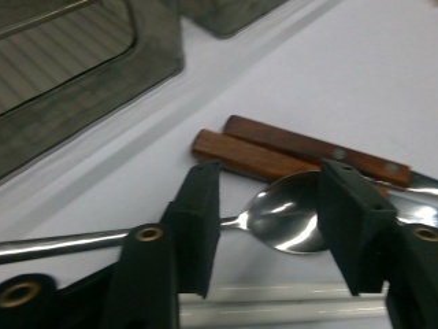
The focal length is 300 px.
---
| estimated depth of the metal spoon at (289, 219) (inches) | 5.1 |
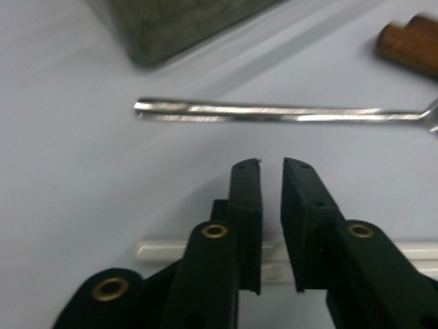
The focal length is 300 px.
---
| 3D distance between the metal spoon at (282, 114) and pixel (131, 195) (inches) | 3.0 |
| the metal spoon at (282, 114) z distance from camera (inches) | 5.3 |
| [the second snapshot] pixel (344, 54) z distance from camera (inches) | 5.8 |
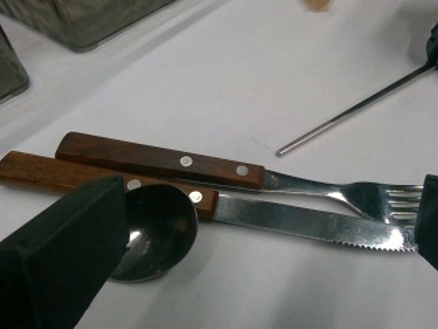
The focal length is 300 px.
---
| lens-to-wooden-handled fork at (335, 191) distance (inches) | 5.6 |
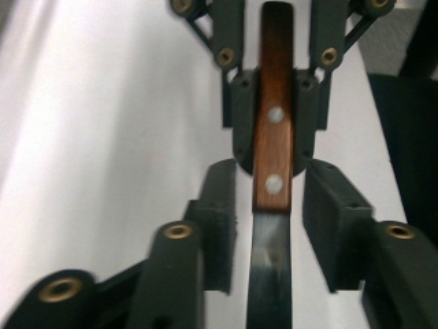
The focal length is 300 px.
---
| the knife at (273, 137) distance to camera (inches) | 3.6 |
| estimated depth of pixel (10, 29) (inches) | 9.1 |
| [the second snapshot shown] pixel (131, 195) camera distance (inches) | 4.9 |
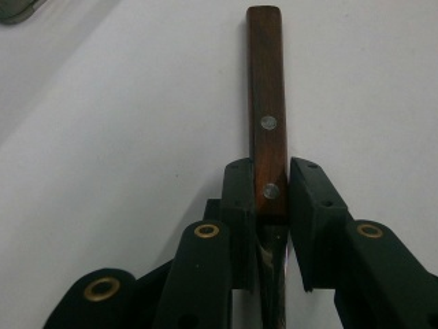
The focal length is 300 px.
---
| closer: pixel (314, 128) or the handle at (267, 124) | handle at (267, 124) |
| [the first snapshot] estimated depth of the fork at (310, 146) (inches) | 5.9 |
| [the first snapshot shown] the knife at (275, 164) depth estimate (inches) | 5.6 |
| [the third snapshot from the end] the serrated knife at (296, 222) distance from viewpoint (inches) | 5.1 |
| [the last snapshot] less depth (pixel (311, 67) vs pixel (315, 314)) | pixel (315, 314) |
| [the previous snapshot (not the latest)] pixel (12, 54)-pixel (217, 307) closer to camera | pixel (217, 307) |
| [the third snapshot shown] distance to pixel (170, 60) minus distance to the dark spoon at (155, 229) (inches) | 3.3 |
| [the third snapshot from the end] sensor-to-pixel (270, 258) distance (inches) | 4.9 |
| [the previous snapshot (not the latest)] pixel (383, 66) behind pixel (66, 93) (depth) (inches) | 25.4 |
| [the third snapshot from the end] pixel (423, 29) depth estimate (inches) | 9.9 |
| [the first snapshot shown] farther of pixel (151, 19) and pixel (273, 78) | pixel (273, 78) |
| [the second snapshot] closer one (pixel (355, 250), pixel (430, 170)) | pixel (355, 250) |
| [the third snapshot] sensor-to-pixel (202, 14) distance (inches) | 9.5 |
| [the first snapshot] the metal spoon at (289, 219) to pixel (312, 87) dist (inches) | 3.9 |
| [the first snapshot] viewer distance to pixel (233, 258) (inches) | 5.1 |
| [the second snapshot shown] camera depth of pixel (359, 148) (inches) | 4.9 |
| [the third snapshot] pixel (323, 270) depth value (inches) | 4.8 |
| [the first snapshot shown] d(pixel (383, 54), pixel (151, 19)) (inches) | 6.4 |
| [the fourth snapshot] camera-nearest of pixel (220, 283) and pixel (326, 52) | pixel (220, 283) |
